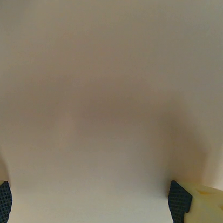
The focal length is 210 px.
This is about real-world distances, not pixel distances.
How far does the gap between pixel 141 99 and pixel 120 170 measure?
33 mm

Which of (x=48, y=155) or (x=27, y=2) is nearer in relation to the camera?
(x=27, y=2)

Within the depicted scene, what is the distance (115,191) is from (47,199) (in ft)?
0.106

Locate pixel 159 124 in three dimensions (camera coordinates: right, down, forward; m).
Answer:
(0.018, 0.005, 0.085)

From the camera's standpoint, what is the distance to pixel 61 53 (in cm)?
7.2

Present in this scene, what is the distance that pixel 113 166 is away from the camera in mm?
92

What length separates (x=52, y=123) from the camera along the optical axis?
83 mm

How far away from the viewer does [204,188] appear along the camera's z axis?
8.4cm

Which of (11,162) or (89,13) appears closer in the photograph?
(89,13)

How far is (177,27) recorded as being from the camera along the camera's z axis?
0.072 meters

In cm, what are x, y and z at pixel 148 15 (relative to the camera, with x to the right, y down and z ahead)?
(1.2, -3.1, 7.0)

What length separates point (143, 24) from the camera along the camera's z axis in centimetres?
7.1

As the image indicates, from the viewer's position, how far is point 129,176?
9.5 centimetres

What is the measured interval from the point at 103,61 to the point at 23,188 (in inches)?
2.68

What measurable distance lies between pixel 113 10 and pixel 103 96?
0.096 ft

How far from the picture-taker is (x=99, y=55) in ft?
0.242
